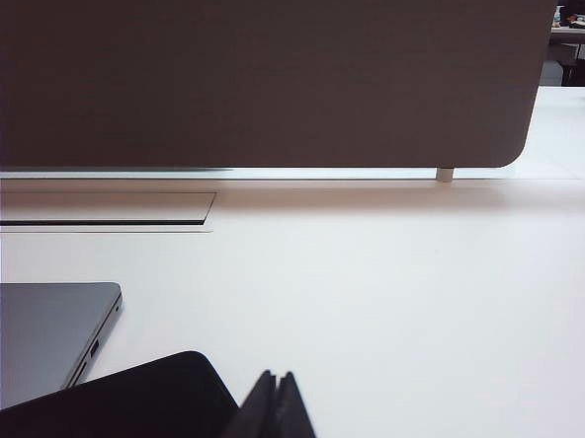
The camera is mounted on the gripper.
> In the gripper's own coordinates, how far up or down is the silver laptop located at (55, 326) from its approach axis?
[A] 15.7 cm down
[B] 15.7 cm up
[A]
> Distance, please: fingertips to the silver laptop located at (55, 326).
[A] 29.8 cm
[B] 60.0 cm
[A]
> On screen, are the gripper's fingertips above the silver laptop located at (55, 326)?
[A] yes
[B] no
[B]
